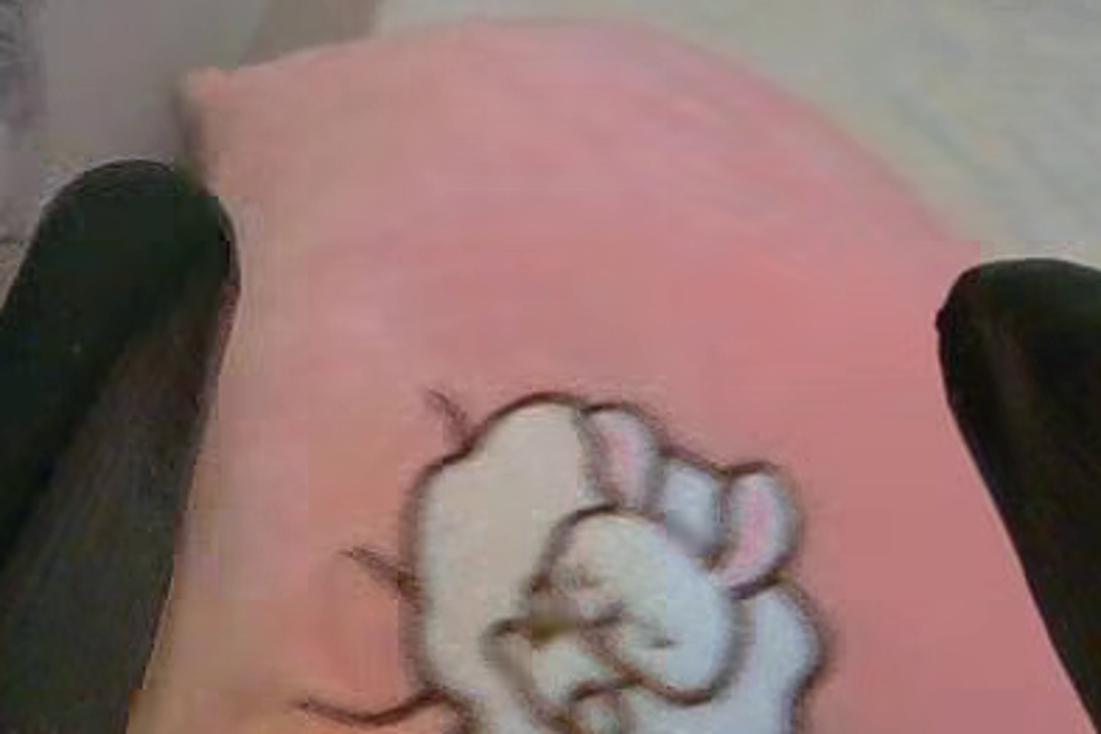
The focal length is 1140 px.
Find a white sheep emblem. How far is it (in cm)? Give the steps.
Position in the image: (614, 631)
Opposite edges: (397, 585), (811, 686)
Size in the image = √((811 - 397)² + (686 - 585)²) = 426 px
Physical size ≈ 7.1 cm
Depth = focal length × physical size / size in the image = 1140 × 7.1 / 426 = 19.0 cm
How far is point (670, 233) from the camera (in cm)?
26.2
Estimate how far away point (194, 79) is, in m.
0.432
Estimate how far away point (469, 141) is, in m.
0.304
